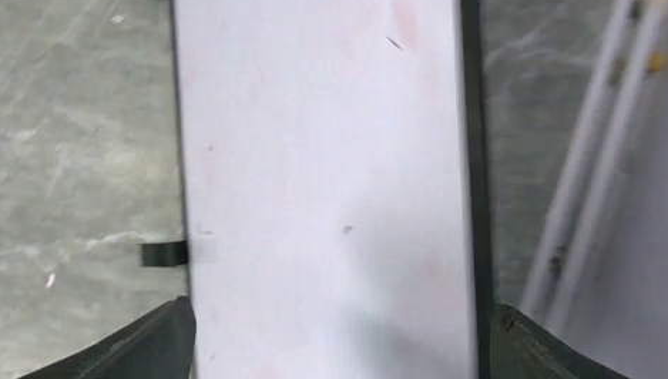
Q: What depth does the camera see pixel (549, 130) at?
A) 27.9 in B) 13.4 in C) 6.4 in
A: B) 13.4 in
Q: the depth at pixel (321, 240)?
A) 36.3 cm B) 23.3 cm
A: B) 23.3 cm
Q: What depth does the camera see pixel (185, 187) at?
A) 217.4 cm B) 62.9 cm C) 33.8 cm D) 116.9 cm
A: C) 33.8 cm
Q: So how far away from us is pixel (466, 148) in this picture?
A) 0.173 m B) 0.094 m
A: A) 0.173 m
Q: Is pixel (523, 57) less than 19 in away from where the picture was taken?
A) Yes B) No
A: A) Yes
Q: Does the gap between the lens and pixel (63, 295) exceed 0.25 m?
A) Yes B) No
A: A) Yes
